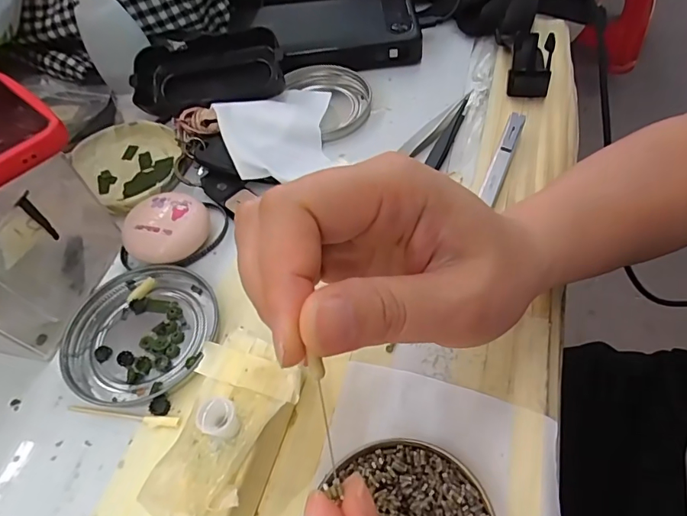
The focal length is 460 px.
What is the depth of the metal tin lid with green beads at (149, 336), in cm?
25.3
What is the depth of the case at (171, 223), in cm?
28.0
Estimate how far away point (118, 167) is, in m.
0.317
